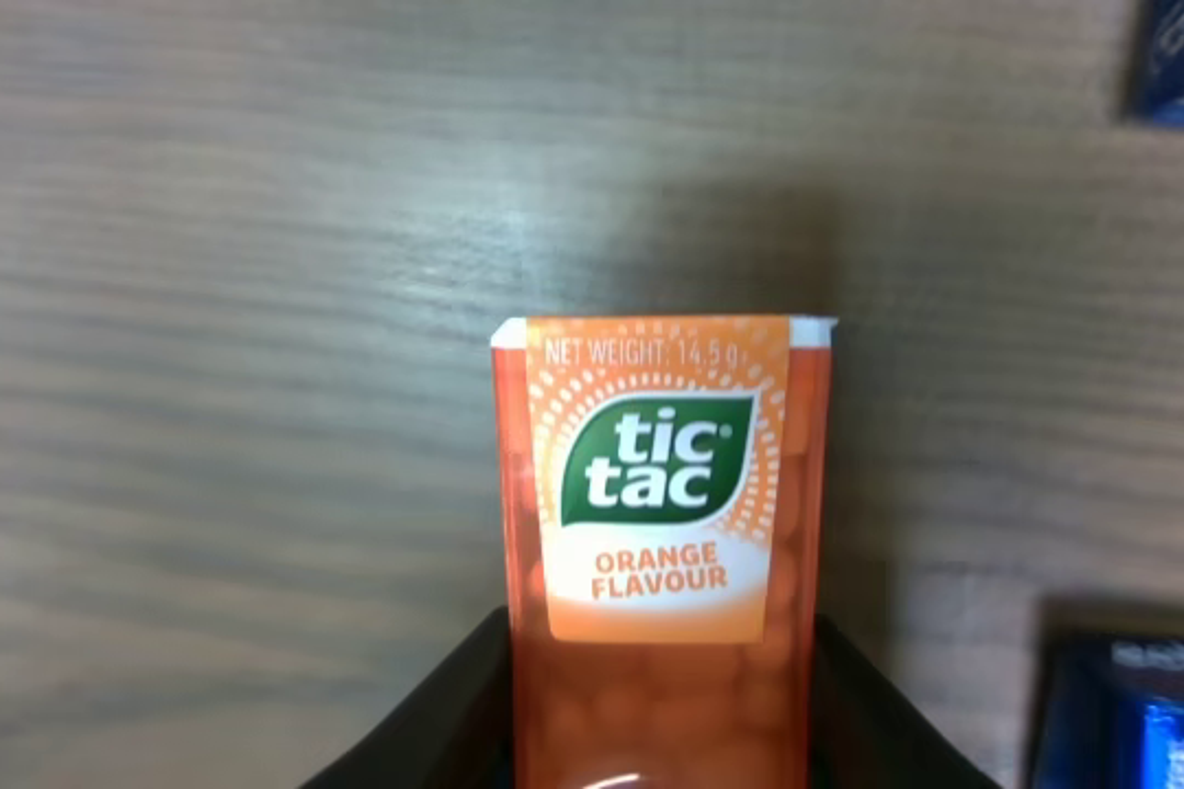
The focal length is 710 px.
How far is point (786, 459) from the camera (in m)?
0.076
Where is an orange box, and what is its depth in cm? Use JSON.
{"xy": [658, 408], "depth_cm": 7.4}
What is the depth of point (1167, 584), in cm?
11.2
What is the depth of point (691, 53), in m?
0.102
